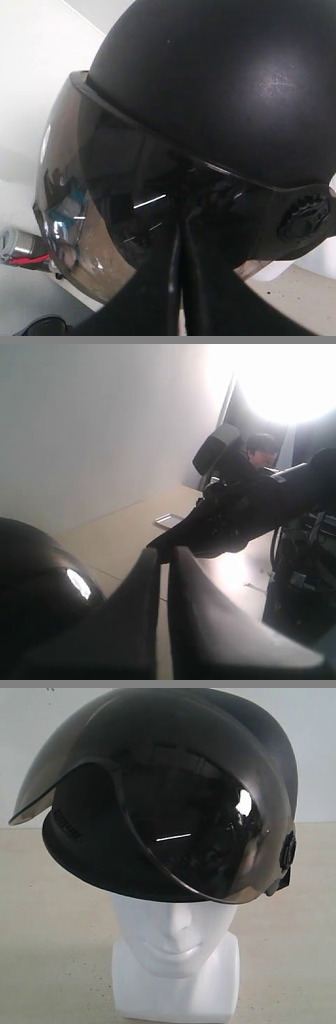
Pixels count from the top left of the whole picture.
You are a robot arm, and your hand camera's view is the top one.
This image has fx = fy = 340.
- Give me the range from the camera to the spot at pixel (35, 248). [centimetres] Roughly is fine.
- Roughly 111 cm from the viewpoint.
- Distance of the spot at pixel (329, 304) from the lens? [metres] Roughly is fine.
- It's about 0.46 m away.
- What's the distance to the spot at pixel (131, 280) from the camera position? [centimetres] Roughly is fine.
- 8 cm from the camera.
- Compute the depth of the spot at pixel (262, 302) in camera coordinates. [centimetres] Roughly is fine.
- Depth: 7 cm.
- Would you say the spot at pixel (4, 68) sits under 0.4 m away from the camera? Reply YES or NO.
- NO.
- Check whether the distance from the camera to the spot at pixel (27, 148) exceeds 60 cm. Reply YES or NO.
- YES.
